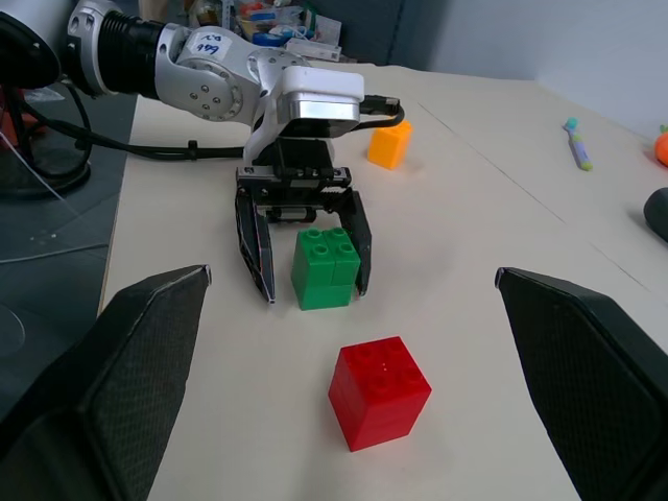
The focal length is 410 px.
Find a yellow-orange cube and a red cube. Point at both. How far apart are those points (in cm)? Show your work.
Yellow-orange cube: pixel (390, 141), depth ≈ 40.5 cm
Red cube: pixel (379, 390), depth ≈ 17.2 cm
Gap in the image plane ≈ 17.0 cm
Depth gap = 40.5 - 17.2 = 23.3 cm
Total distance = sqrt(gap in the image plane^2 + depth gap^2) = sqrt(17.0^2 + 23.3^2) = 28.8 cm
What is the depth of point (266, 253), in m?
0.250
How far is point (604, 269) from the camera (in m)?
0.340
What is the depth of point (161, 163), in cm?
35.7
